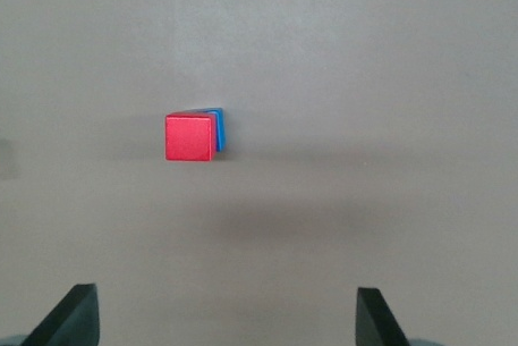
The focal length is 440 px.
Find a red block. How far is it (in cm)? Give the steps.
Location: (190, 132)
Endpoints: (166, 136), (215, 136)
Apparent span = 215 - 166 = 49 px
Physical span ≈ 5.3 cm
Depth = focal length · physical span / apparent span = 440 · 5.3 / 49 = 47.6 cm
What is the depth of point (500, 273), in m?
0.584
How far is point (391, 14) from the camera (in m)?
0.541
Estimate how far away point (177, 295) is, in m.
0.597
